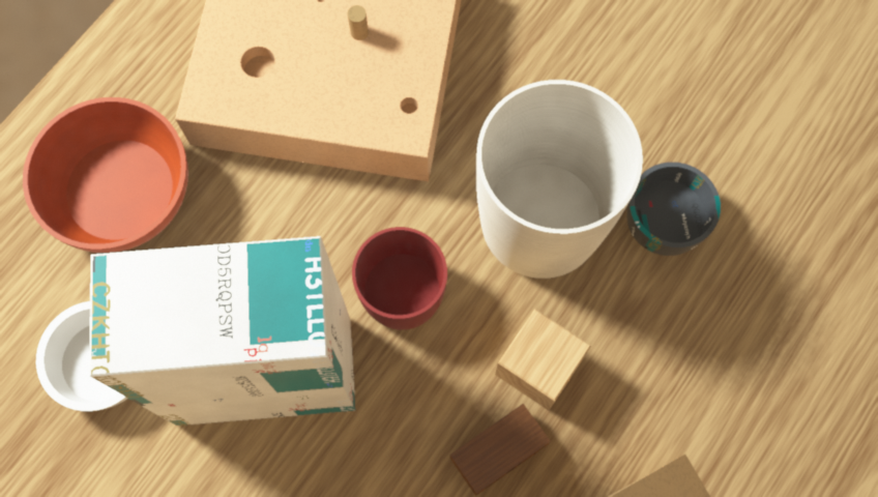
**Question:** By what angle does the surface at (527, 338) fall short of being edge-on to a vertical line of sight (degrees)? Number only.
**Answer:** 90

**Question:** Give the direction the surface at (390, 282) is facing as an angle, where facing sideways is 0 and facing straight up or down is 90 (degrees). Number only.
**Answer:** 90

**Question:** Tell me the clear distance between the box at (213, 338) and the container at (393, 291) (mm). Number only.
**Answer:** 8

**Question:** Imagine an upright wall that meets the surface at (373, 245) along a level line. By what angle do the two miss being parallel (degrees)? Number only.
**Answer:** 3

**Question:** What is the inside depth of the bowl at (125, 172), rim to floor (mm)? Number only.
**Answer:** 30

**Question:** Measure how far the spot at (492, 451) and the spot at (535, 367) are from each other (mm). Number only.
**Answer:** 54

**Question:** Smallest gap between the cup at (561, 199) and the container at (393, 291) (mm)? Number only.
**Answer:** 28

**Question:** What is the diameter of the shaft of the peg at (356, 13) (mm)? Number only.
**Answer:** 11

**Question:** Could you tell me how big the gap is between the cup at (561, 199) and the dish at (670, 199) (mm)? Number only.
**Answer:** 11

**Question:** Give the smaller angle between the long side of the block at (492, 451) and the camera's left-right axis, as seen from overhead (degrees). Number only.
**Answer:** 35

